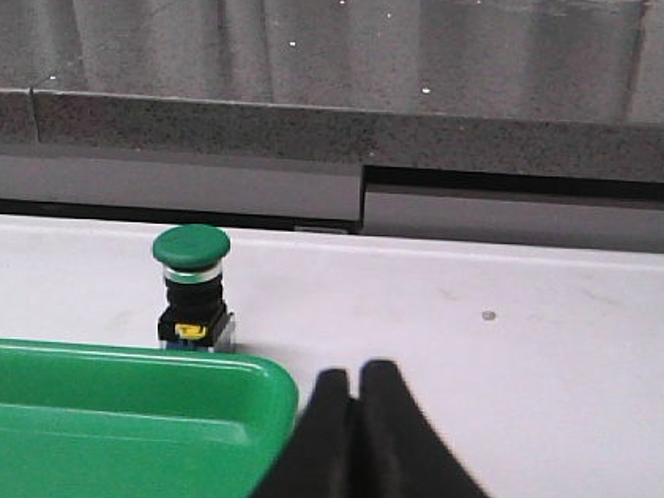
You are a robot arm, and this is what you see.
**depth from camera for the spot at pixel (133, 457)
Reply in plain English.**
The camera is 36.3 centimeters from the spot at pixel (133, 457).

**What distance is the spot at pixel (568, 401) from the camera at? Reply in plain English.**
Around 40.4 centimeters.

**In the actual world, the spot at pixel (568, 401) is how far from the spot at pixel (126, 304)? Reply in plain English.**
~26.0 centimeters

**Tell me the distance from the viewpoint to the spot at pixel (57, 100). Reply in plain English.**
Roughly 52.3 centimeters.

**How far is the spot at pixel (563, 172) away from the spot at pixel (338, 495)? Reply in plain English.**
They're about 46.1 centimeters apart.

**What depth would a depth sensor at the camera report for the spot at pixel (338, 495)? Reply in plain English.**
Approximately 8.0 centimeters.

